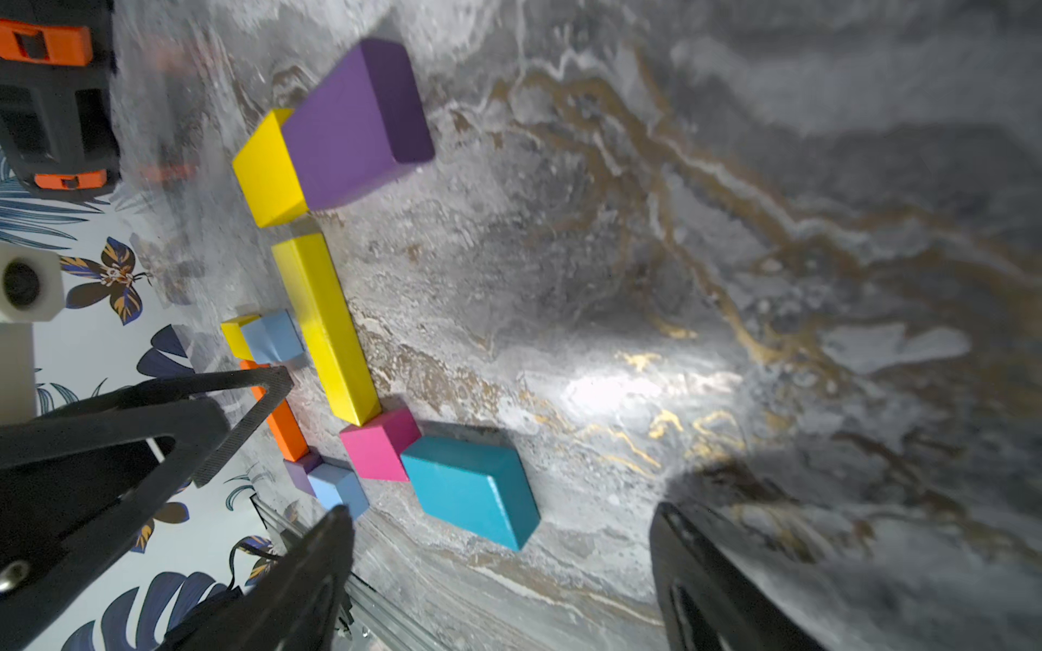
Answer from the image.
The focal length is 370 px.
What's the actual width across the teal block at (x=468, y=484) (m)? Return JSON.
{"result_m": 0.037}
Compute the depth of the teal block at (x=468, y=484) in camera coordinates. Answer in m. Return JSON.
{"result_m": 0.133}
